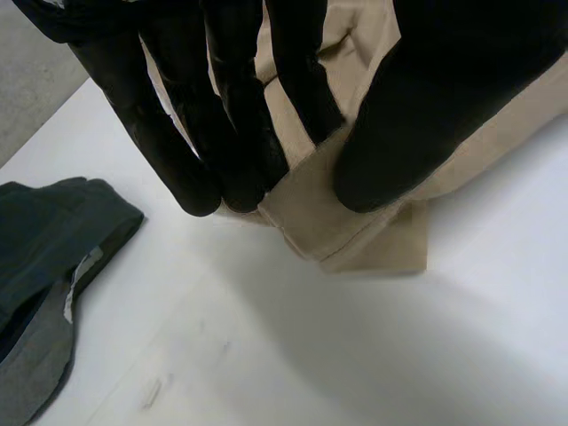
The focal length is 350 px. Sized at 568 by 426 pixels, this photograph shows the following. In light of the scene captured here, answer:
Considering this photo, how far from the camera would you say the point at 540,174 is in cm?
16.8

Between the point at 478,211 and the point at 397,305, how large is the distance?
0.062 metres

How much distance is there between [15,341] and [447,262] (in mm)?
262

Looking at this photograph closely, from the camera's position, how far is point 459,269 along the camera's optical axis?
16.2cm

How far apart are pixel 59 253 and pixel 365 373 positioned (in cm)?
22.6

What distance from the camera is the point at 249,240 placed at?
0.233 meters

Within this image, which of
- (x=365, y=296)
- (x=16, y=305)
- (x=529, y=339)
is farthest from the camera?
(x=16, y=305)

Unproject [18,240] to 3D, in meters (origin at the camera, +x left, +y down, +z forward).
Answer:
(0.224, 0.020, 0.290)

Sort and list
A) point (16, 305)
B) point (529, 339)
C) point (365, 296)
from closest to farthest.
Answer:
point (529, 339) < point (365, 296) < point (16, 305)

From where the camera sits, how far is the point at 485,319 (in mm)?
147

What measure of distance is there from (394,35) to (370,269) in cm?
14.2

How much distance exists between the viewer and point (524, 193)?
6.57 inches

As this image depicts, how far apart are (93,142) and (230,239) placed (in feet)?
1.006

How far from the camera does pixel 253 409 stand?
0.567 feet

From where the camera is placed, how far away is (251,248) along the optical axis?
22.8 cm

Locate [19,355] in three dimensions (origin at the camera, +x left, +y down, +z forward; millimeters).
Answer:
(170, 89, 221)

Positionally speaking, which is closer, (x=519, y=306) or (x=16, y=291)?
(x=519, y=306)

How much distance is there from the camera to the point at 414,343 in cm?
15.5

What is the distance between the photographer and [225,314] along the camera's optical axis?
21.0cm

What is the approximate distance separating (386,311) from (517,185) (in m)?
0.090

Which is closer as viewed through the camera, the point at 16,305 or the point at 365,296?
the point at 365,296

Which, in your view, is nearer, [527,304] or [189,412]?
[527,304]

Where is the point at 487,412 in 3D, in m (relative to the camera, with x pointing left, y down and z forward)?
(-0.077, 0.075, 0.132)
